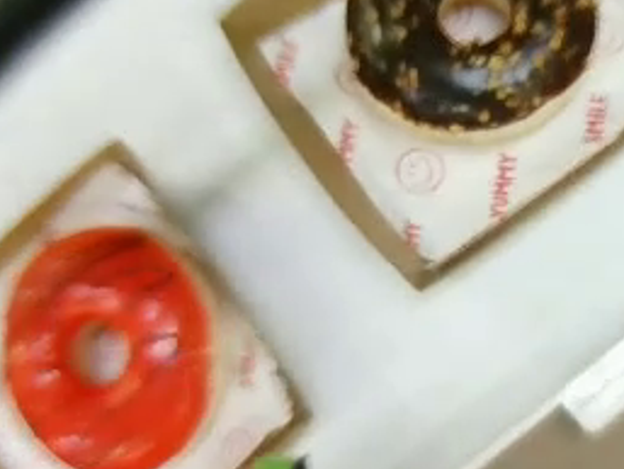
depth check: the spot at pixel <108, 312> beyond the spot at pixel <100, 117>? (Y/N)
N
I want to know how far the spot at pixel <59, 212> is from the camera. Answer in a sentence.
Its depth is about 34.2 cm.
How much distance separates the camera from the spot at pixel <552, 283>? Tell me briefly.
Around 30.9 cm.
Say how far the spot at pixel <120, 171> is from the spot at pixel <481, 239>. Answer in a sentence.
They're about 14.0 cm apart.
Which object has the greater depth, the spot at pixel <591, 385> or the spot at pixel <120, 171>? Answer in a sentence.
The spot at pixel <120, 171> is deeper.
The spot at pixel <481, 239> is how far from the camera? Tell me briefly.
30.3 cm, roughly.
